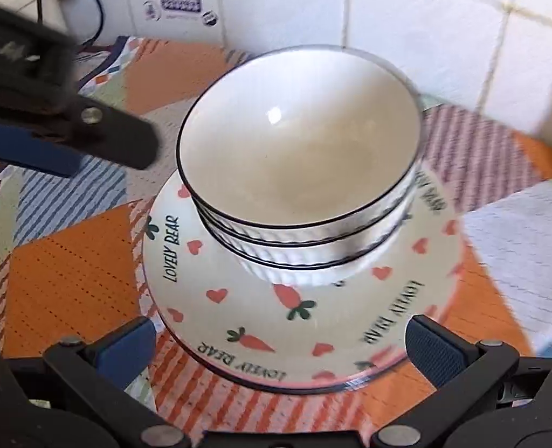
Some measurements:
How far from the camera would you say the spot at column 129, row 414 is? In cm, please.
6.2 centimetres, roughly.

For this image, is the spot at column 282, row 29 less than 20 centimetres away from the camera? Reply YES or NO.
NO

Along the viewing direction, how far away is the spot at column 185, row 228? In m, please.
Roughly 0.268 metres.

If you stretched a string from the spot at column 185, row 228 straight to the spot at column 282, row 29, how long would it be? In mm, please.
Somewhere around 266 millimetres.

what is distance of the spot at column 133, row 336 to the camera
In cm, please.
The depth is 11.0 centimetres.

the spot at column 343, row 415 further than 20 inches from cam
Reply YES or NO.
NO

